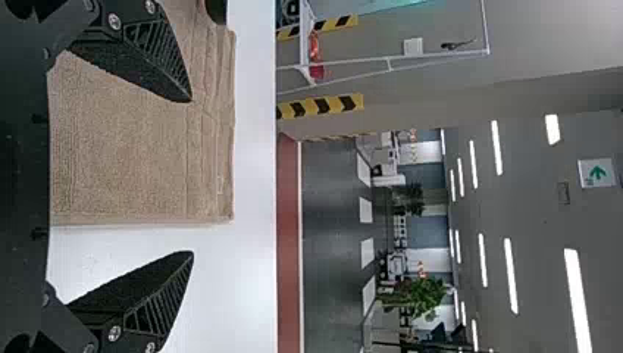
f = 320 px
- How far would I have to move to get from the point at (x=271, y=239) to the towel @ (x=131, y=147) in a straight line? In m, please. Round it.
= 0.4
- Nearer to camera: the towel @ (x=131, y=147), or the point at (x=426, y=190)?
= towel @ (x=131, y=147)
- please estimate depth for the point at (x=284, y=21)
In m, please. Round it.
= 2.6
- Seen from the camera, which is farther off, the point at (x=550, y=16) or the point at (x=271, y=239)?
= point at (x=550, y=16)
- How far from the camera would you say the point at (x=556, y=203) is? In m, please. Round it.
= 3.7
